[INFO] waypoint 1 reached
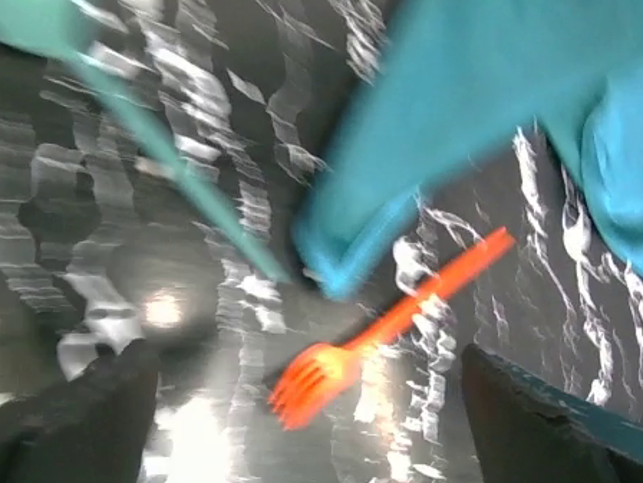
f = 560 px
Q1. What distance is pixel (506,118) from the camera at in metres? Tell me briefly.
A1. Its depth is about 0.328m.

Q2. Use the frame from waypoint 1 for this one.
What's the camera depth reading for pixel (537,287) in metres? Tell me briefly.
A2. Depth: 0.341m.

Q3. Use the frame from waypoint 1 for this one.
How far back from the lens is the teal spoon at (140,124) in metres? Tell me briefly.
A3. That's 0.243m.

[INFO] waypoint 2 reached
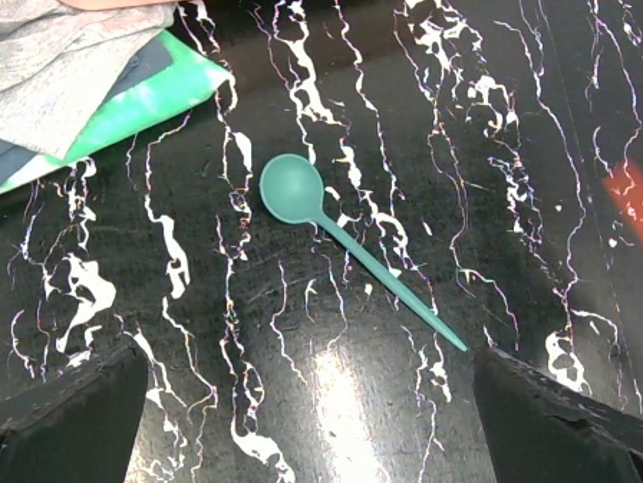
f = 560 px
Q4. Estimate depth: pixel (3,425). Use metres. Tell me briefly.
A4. About 0.085m.

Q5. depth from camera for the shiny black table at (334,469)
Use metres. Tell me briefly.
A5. I'd estimate 0.340m.

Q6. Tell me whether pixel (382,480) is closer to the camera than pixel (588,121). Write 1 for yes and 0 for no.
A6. 1

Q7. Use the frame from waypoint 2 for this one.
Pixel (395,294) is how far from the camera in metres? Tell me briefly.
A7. It's 0.369m away.

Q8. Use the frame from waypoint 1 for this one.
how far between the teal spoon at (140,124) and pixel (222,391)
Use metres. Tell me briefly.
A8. I get 0.122m.

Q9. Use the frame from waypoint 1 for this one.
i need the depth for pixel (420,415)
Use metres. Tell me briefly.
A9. The depth is 0.294m.

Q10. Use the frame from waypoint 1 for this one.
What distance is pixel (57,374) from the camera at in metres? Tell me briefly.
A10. I'd estimate 0.219m.

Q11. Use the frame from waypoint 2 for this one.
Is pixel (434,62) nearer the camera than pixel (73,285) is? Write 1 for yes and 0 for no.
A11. 0

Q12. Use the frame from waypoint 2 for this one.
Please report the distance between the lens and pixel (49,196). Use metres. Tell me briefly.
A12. The depth is 0.343m.

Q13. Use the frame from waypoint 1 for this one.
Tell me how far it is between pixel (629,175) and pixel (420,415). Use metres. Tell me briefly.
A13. approx 0.229m

